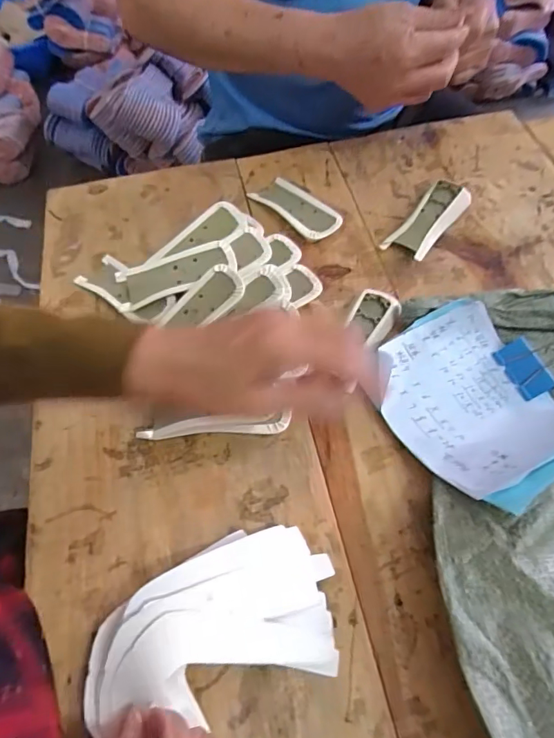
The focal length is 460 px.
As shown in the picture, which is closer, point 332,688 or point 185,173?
point 332,688

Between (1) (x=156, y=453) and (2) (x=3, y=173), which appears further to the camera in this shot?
(2) (x=3, y=173)

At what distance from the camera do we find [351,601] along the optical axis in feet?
1.070

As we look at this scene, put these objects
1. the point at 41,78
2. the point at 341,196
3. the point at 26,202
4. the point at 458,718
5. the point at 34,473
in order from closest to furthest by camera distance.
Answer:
the point at 458,718 → the point at 34,473 → the point at 341,196 → the point at 26,202 → the point at 41,78

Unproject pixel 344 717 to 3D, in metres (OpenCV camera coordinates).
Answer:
(0.043, 0.222, 0.292)

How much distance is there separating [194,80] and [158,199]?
120.1cm

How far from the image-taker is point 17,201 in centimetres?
161.7

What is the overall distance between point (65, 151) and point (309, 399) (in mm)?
1743

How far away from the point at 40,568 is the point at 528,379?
41.8 cm

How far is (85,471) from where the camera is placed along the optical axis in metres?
0.379

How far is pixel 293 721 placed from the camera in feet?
0.957

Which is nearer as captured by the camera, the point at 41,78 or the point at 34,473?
the point at 34,473

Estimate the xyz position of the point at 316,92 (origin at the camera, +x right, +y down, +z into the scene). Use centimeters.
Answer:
(6.2, -43.1, 71.3)

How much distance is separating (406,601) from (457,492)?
8.5cm

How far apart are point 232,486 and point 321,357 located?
0.531 ft

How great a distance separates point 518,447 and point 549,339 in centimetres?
13.3

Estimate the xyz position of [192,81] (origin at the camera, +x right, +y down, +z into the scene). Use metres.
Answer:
(-0.276, -0.937, 1.492)

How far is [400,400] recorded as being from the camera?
0.388 metres

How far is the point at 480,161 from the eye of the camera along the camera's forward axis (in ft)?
1.848

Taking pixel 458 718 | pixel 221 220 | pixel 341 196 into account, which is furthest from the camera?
pixel 341 196

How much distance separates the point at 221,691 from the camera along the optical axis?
301 mm

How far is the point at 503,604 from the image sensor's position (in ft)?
0.922

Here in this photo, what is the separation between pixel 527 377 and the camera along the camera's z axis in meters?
0.393
